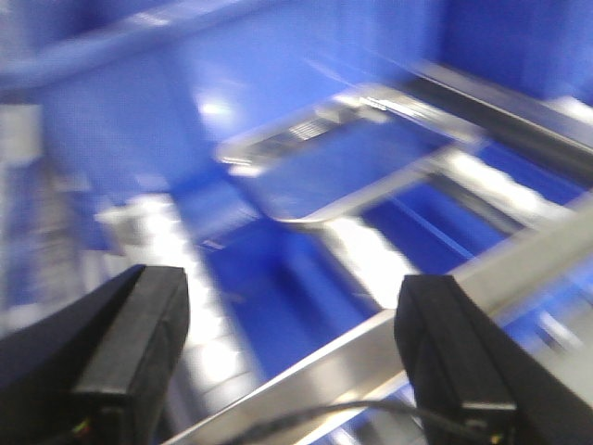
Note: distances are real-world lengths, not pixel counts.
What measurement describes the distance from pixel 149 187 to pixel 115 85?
4.45 inches

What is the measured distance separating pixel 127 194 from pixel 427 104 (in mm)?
371

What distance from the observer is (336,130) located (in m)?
0.545

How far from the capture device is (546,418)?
0.230 feet

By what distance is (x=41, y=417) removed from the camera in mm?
70

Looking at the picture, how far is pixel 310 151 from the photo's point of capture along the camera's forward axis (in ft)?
1.704

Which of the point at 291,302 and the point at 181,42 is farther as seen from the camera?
the point at 291,302

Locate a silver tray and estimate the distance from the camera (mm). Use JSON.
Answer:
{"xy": [342, 162], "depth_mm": 485}

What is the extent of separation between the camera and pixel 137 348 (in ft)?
0.292

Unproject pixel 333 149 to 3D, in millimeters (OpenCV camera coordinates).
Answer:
(53, -59, 515)

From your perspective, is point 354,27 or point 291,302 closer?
point 354,27

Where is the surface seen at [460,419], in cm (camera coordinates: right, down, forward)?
(2.9, 3.7, 7.7)

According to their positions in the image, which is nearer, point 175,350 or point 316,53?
point 175,350

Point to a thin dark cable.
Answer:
[324,411]

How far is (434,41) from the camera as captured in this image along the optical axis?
0.627 metres

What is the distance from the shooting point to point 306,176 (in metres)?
0.480

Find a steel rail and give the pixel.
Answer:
(305, 372)

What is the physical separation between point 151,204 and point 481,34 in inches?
17.80

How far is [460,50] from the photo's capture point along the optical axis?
61.4 centimetres
